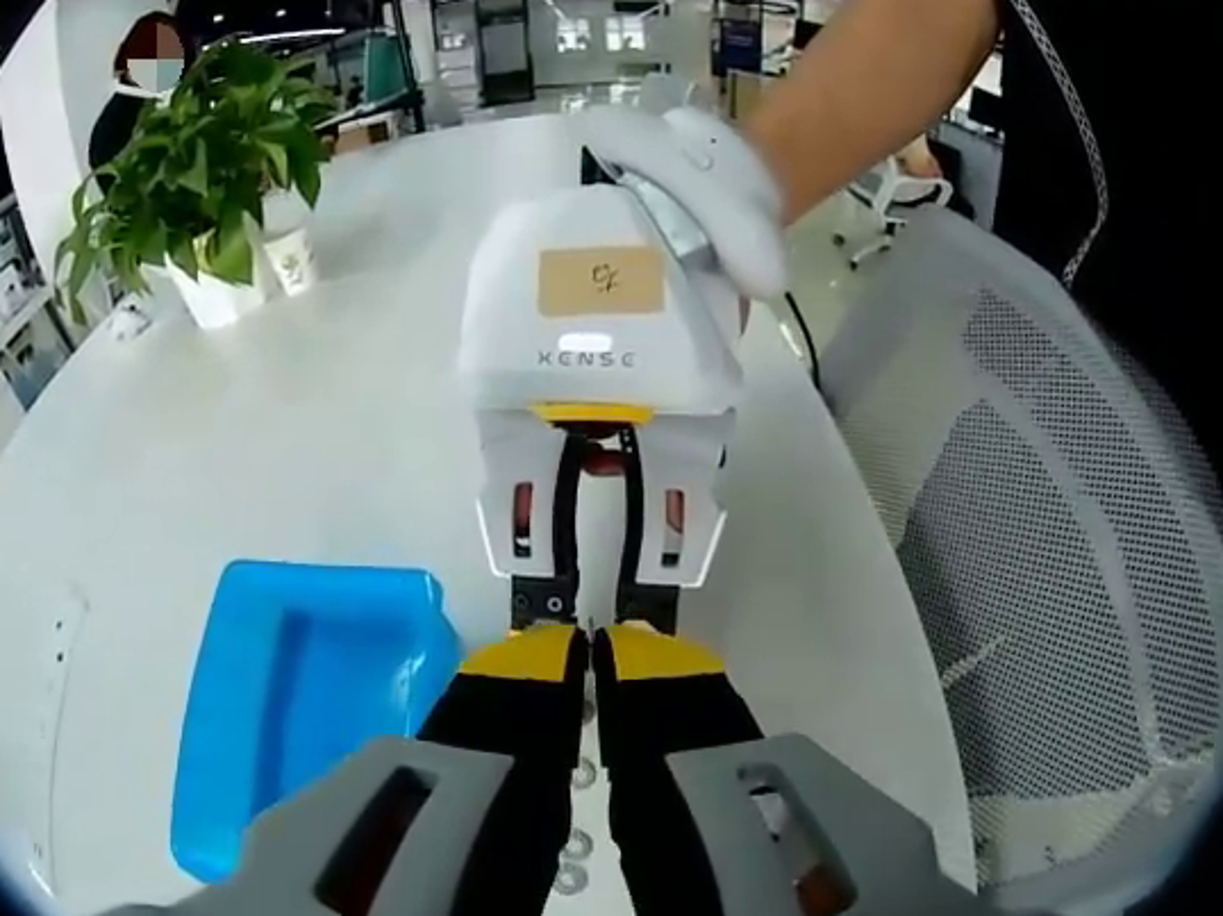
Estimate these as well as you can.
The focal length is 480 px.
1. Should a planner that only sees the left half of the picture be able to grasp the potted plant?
yes
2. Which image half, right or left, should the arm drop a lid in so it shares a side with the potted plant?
left
